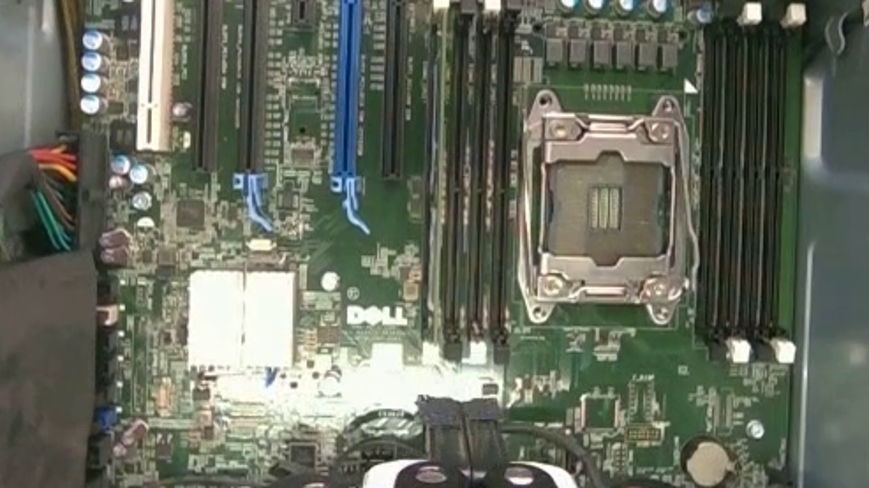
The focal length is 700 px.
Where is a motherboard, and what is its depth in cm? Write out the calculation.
Position in the image: (455, 138)
Endpoints: (114, 160), (794, 181)
Apparent size = sqrt((794 - 114)**2 + (181 - 160)**2) = 680 px
True size ~ 30.5 cm
Distance from the camera = focal length * true size / apparent size = 700 * 30.5 / 680 = 31.4 cm
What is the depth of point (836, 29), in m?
0.298
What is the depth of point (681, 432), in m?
0.318
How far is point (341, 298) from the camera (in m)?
0.309
